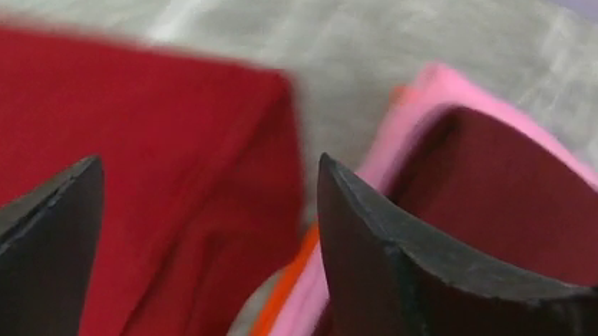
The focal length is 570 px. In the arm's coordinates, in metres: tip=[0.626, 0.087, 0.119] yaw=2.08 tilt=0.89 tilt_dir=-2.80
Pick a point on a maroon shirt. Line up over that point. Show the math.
Maroon shirt: at (532, 206)
Going straight down, the gripper lands at: (175, 145)
Error right in the picture ≈ 0.125 m
Error up in the picture ≈ -0.020 m
Picture right, in the arm's axes = (cos(yaw), sin(yaw)) = (cos(2.08), sin(2.08)) = (-0.487, 0.873)
Picture up, in the arm's axes = (-sin(yaw), cos(yaw)) = (-0.873, -0.487)
Move = error right * picture right + error up * picture up = 0.125 * (-0.487, 0.873) + (-0.020) * (-0.873, -0.487) = (-0.043, 0.119) m
New position = tip + move = (0.626, 0.087) + (-0.043, 0.119) = (0.583, 0.206) m
Distance to move = sqrt((-0.043)^2 + 0.119^2) = 0.127 m
Lined up before moving (within 0.02 m)? 0.127 >= 0.02, so no
